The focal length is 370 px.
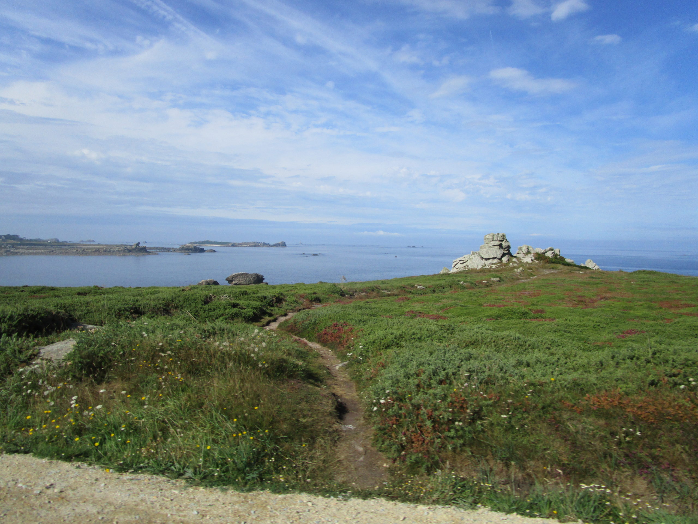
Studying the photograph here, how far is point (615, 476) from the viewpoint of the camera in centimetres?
630

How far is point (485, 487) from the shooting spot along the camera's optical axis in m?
6.34

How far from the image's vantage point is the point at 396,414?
854 cm

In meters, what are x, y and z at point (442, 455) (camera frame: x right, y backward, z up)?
(1.80, -7.24, -3.73)

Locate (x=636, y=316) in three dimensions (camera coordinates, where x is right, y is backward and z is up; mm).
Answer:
(15664, -20406, -2996)

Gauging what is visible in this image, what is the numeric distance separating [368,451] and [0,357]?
10.0 meters

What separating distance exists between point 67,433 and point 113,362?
3.05 m

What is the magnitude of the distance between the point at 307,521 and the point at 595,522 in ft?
13.5

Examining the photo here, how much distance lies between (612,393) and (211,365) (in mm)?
9540

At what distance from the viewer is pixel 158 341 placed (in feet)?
34.6

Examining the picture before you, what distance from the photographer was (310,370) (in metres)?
12.2

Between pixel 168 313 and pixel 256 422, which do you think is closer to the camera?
pixel 256 422

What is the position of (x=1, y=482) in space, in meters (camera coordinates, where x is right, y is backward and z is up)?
(-5.07, -5.46, -3.21)

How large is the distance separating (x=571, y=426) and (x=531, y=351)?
223 inches

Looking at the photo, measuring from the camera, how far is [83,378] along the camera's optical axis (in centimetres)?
921

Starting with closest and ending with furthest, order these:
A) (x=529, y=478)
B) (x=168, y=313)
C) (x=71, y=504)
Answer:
(x=71, y=504), (x=529, y=478), (x=168, y=313)

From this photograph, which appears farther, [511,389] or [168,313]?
[168,313]

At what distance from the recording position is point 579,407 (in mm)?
7789

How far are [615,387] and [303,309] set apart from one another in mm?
21776

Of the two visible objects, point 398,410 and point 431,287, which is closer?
point 398,410

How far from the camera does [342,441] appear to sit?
8.27 metres

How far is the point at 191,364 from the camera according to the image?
9852mm

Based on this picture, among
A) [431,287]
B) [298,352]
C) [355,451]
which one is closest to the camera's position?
[355,451]
